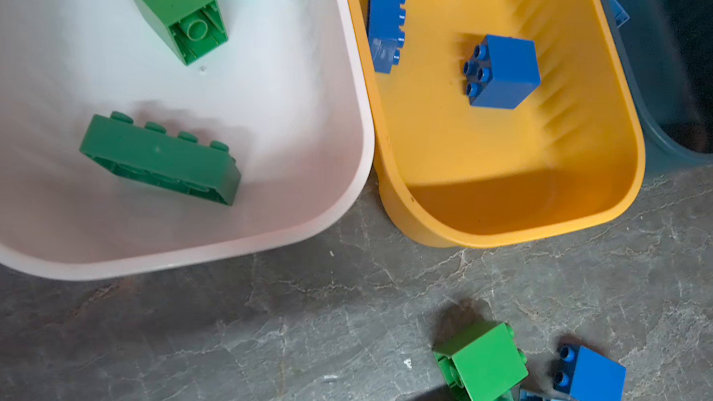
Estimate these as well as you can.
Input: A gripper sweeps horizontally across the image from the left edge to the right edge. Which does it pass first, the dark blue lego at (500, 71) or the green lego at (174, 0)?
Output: The green lego
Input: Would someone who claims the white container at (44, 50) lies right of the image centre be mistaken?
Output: Yes
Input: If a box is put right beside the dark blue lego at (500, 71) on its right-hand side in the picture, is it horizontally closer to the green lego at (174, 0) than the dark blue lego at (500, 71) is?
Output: No
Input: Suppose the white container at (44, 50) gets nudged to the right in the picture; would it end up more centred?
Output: Yes
